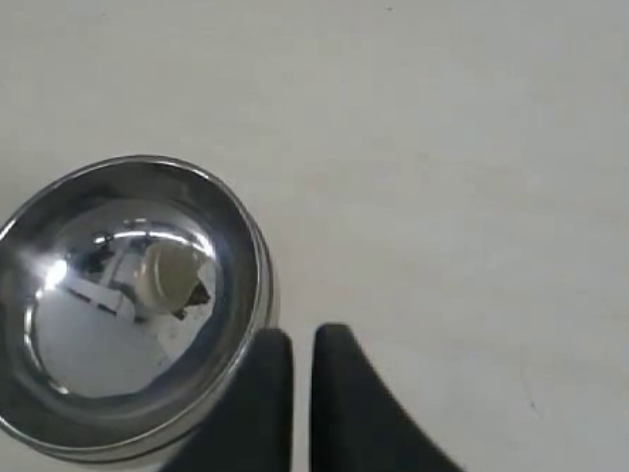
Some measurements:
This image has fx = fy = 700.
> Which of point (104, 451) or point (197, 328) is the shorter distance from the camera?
Point (104, 451)
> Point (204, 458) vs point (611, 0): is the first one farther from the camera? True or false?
False
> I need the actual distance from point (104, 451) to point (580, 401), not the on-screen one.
Approximately 21.5 cm
